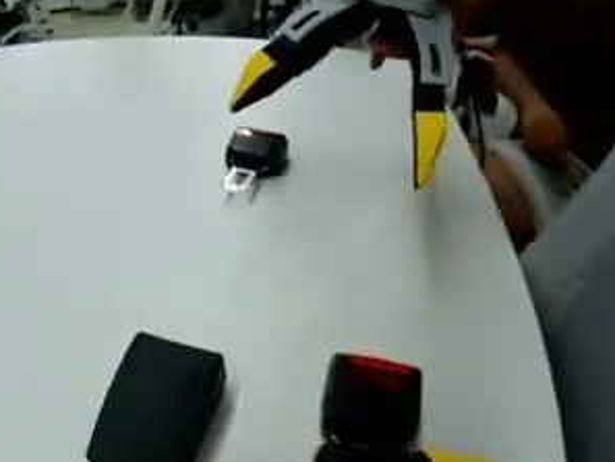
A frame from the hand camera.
How far into the scene is pixel x=369, y=224, counting from the camera in inches? Answer: 13.5
what depth is pixel x=346, y=160 at
[inches] Answer: 16.4
Report the depth value at pixel x=419, y=353. [inches] Answer: 10.1
Tell me: pixel x=338, y=264 or pixel x=38, y=141, which is nearer the camera? Answer: pixel x=338, y=264
